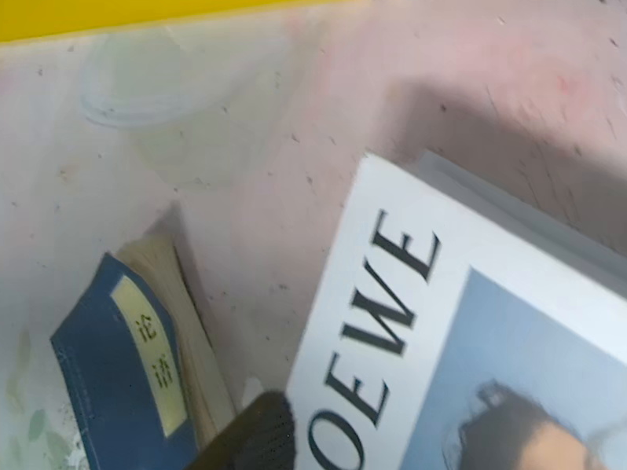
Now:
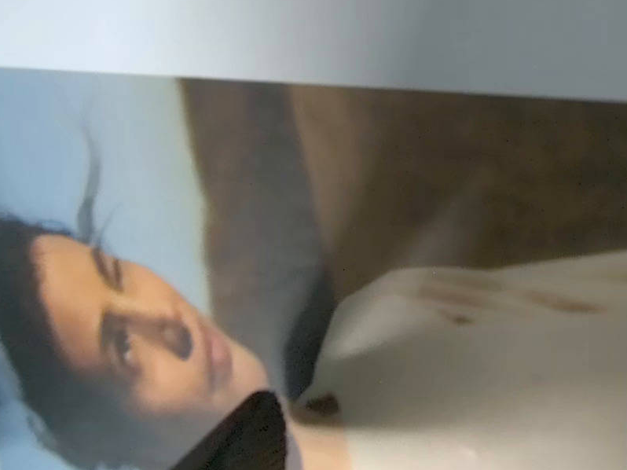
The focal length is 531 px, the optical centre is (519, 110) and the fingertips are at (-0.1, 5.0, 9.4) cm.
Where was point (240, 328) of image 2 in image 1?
out of view
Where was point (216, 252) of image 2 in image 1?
out of view
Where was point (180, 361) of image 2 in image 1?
out of view
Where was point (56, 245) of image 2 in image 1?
[560, 434]
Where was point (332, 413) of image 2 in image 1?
out of view
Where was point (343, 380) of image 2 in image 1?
out of view
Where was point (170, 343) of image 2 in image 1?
out of view
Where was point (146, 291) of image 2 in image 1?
out of view
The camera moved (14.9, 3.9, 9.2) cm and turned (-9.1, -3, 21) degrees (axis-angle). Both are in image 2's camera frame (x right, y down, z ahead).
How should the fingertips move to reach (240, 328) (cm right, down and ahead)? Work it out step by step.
In image 1: out of view, so can't triangulate
Estimated depth ≈ 9.3 cm
Right of the camera ≈ -4.9 cm
Down from the camera ≈ 3.6 cm
From the fingertips = (right, down, depth) - fingertips = (-4.9, 3.6, 9.3) - (-0.1, 5.0, 9.4) = (-4.8, -1.4, -0.1) cm
Between the fingers? maybe
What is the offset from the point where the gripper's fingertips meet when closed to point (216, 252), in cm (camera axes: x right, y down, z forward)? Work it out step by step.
In image 1: out of view, so can't triangulate
Estimated depth ≈ 9.0 cm
Right of the camera ≈ -5.2 cm
Down from the camera ≈ 2.2 cm
From the fingertips = (right, down, depth) - fingertips = (-5.2, 2.2, 9.0) - (-0.1, 5.0, 9.4) = (-5.1, -2.8, -0.4) cm
Between the fingers? no
